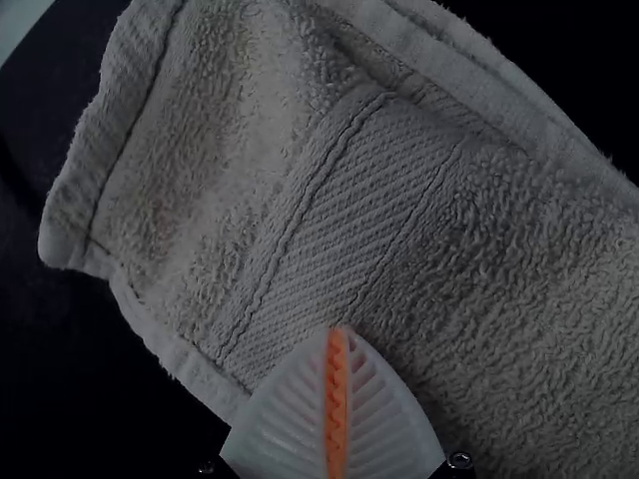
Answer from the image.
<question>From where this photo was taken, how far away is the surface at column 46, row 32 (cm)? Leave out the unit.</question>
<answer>32.9</answer>
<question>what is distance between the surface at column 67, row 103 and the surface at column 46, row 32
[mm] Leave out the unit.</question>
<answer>126</answer>
